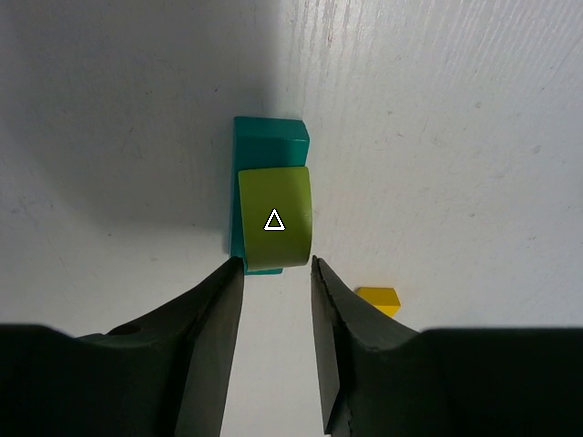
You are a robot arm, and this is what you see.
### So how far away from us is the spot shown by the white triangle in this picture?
11.6 cm

